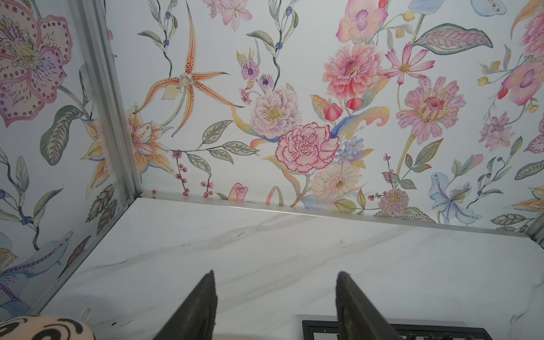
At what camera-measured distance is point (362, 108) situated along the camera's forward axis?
1.586 ft

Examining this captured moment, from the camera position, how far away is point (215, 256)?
1.388 ft

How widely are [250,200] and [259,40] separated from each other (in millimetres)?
372

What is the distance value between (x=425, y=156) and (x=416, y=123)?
10.1 centimetres

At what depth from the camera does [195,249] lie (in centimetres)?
43.1

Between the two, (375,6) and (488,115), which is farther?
(488,115)

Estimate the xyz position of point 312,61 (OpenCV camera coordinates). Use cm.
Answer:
(8.6, -21.6, 43.5)

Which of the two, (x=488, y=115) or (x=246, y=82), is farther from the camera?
(x=488, y=115)

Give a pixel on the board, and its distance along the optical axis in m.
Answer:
[323, 339], 0.308 m

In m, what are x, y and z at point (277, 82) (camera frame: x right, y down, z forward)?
(0.013, -0.180, 0.455)

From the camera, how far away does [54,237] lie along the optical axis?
38.7 centimetres

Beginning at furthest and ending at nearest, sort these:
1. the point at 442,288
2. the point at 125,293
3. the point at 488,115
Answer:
the point at 488,115 → the point at 442,288 → the point at 125,293

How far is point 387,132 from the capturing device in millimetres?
513

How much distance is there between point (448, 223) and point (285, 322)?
0.61 meters

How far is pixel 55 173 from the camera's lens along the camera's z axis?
1.219ft

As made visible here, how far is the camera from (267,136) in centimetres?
51.4

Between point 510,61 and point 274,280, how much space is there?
0.65m

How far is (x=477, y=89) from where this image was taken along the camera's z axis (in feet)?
1.51
